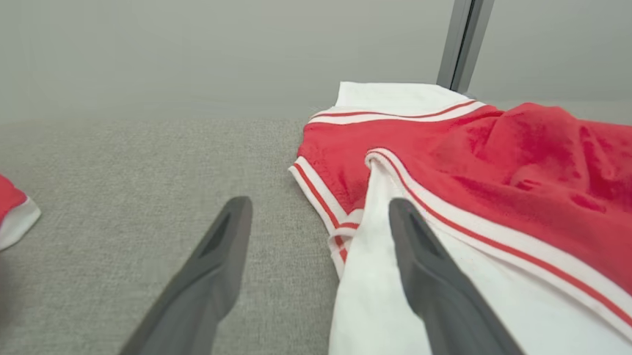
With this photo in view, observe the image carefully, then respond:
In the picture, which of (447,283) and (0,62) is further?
(0,62)

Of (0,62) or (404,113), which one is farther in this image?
(0,62)

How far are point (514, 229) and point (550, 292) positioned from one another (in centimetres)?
2.9

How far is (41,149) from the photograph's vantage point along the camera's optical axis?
291 mm

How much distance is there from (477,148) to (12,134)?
1.276 feet

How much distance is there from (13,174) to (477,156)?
12.79 inches

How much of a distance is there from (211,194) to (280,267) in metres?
0.076

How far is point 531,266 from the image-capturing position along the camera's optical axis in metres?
0.145

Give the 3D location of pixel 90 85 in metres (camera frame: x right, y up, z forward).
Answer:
(-0.373, 0.153, 0.608)

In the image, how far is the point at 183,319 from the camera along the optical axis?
0.070 meters

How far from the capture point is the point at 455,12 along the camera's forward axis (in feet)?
1.883

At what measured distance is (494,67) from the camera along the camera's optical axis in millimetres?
629

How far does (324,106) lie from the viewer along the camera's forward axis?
25.77 inches

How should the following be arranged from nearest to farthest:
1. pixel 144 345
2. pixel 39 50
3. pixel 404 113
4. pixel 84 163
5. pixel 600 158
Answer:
1. pixel 144 345
2. pixel 600 158
3. pixel 84 163
4. pixel 404 113
5. pixel 39 50

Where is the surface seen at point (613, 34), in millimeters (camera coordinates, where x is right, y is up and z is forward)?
(521, 252, 598)

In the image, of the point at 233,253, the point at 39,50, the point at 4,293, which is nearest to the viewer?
the point at 233,253

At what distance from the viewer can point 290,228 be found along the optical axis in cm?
20.2

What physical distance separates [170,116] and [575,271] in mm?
330

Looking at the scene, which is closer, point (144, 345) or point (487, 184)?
point (144, 345)

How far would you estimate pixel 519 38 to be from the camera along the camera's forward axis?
60.0cm

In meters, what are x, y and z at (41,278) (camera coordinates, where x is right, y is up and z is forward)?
(-0.136, -0.050, 0.179)

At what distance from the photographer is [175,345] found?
66 millimetres

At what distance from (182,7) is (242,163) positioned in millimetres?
404
